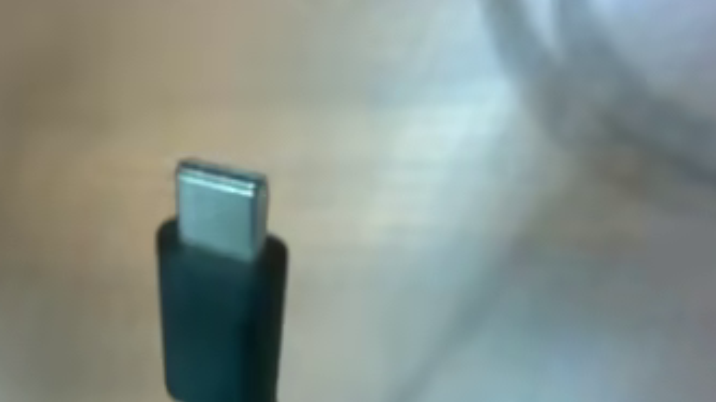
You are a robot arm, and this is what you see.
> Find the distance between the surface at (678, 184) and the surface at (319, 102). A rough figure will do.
0.13 m
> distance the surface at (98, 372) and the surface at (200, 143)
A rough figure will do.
0.13 m
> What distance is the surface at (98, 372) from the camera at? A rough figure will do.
0.33 m
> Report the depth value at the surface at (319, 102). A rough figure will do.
0.29 m
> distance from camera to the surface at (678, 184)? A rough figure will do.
0.26 m
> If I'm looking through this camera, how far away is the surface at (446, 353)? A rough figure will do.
0.29 m
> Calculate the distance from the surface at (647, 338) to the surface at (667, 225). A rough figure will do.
0.04 m
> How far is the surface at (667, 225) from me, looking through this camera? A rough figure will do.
0.26 m
